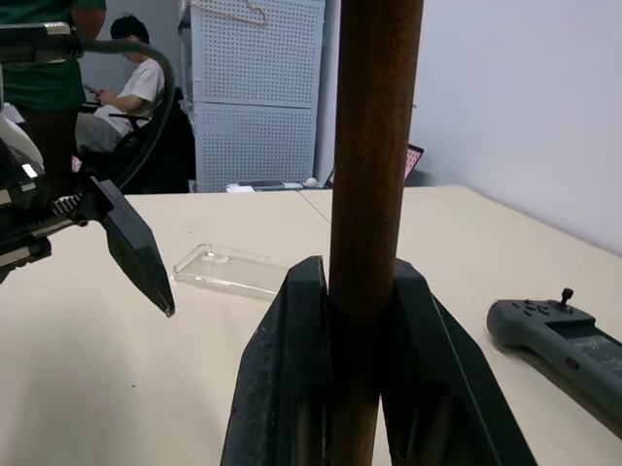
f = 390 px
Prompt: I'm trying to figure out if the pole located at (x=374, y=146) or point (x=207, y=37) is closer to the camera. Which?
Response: pole located at (x=374, y=146)

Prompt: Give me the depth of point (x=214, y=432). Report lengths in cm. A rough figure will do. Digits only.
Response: 24

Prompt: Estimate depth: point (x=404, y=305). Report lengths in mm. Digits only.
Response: 70

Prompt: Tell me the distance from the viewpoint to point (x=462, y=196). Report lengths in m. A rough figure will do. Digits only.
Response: 0.79

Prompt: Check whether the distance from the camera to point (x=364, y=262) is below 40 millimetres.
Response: no

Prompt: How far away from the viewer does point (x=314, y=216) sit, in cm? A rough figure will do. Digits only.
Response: 62

